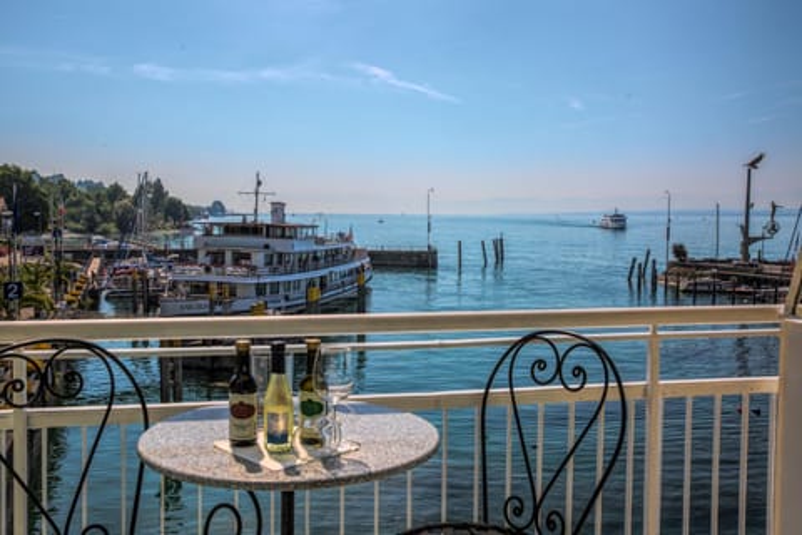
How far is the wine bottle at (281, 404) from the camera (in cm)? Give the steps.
Endpoints: (278, 340), (278, 454)
Actual size ≈ 23.2 cm
Size in the image = 454 − 340 = 114 px
Focal length ≈ 710 px
Depth = focal length × actual size / size in the image = 710 × 23.2 / 114 = 144.5 cm
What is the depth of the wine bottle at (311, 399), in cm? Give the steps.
Endpoints: (313, 338), (313, 446)
Actual size ≈ 22.6 cm
Size in the image = 446 − 338 = 108 px
Depth = focal length × actual size / size in the image = 710 × 22.6 / 108 = 148.6 cm
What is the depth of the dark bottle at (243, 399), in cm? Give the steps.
Endpoints: (243, 339), (243, 446)
Actual size ≈ 22.1 cm
Size in the image = 446 − 339 = 107 px
Depth = focal length × actual size / size in the image = 710 × 22.1 / 107 = 146.6 cm
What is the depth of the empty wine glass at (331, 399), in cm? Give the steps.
Endpoints: (320, 349), (338, 453)
Actual size ≈ 22.7 cm
Size in the image = √((338 − 320)² + (453 − 349)²) = 106 px
Depth = focal length × actual size / size in the image = 710 × 22.7 / 106 = 152.0 cm
